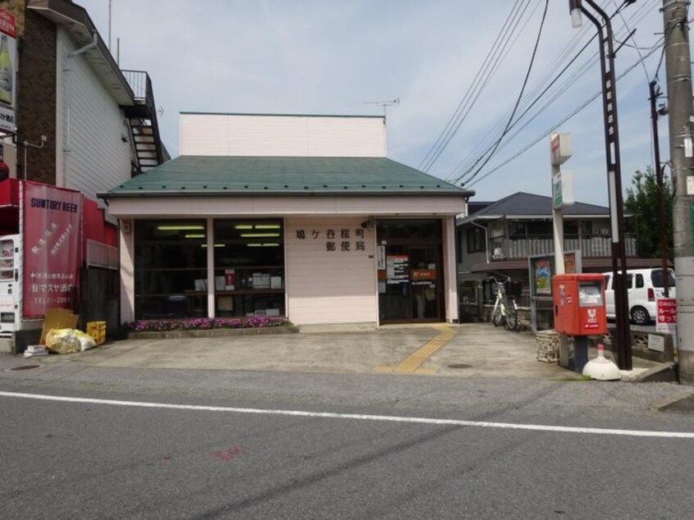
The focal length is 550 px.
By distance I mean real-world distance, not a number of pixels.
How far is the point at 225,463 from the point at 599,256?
2851 centimetres

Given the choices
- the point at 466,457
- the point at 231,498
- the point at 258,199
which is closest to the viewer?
the point at 231,498

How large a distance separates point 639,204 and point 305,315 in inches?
875

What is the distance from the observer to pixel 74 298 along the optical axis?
12308mm

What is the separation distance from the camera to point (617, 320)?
8534 millimetres

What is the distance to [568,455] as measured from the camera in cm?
489

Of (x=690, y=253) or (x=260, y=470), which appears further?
(x=690, y=253)

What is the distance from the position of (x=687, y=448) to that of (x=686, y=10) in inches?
258

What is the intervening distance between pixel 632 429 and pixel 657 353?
157 inches

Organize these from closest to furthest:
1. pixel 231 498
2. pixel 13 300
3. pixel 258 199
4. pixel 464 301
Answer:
pixel 231 498, pixel 13 300, pixel 258 199, pixel 464 301

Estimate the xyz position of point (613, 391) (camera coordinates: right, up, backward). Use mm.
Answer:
(3637, -1796, -7428)

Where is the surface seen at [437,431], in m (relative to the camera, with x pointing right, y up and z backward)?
(0.94, -1.78, -5.65)

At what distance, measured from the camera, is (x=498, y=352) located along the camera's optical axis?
1096 centimetres

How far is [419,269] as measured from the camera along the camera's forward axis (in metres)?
15.7

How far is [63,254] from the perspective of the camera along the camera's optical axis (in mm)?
12144

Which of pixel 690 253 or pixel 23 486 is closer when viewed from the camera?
pixel 23 486

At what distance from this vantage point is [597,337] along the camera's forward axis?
1097cm

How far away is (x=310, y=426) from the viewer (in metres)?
5.86

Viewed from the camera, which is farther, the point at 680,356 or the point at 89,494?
the point at 680,356

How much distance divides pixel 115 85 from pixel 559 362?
1652 cm

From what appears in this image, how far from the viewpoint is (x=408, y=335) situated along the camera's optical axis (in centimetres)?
1371

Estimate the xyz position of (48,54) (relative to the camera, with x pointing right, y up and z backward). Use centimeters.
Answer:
(-791, 544, -1442)

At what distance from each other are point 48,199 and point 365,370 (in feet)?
25.9
